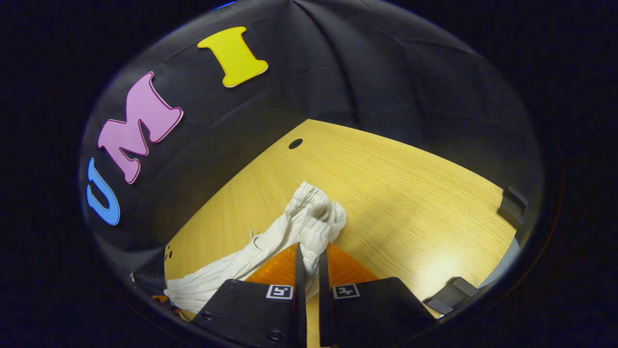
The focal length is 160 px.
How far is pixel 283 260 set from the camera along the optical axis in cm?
10.1

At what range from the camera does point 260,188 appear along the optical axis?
0.415 m

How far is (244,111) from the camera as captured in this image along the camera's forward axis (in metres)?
0.446

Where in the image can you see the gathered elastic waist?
(314, 210)

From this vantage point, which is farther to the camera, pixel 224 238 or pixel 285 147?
pixel 285 147

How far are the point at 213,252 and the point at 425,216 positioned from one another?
1.565ft

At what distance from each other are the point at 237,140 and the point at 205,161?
14.9 centimetres

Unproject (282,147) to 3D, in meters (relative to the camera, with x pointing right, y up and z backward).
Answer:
(-0.097, 0.123, -0.528)

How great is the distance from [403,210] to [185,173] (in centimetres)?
64.6

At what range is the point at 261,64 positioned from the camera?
358 millimetres

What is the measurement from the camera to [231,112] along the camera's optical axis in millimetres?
423

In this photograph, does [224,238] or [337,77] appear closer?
[224,238]

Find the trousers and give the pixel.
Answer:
(217, 275)

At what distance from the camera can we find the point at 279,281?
71 millimetres

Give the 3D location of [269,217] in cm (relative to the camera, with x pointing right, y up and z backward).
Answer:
(-8.6, -9.6, -31.2)

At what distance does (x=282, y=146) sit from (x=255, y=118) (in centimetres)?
15.2

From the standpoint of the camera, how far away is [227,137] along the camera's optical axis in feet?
1.536

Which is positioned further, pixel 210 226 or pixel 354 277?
pixel 210 226

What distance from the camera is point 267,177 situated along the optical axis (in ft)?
1.434

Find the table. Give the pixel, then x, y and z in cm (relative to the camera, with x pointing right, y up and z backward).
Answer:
[410,193], at (14.8, -2.6, -19.2)
